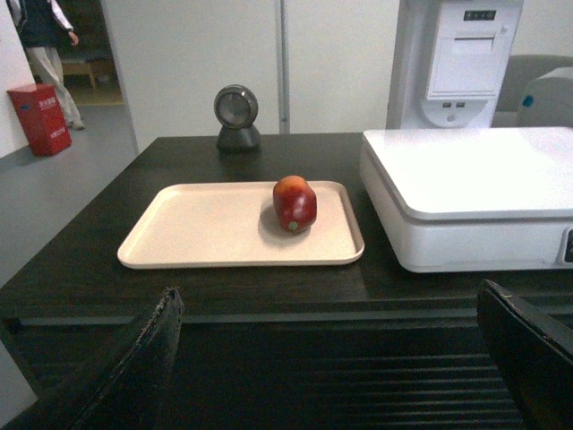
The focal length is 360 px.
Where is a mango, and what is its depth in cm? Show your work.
Location: (295, 204)
Opposite edges: (275, 211), (316, 196)
Span in pixels = √((316 − 275)² + (211 − 196)²) = 44 px
Real span ≈ 5.9 cm
Depth = focal length × real span / span in pixels = 360 × 5.9 / 44 = 48.3 cm
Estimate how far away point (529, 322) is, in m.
0.08
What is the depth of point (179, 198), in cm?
59.1
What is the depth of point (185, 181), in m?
0.66
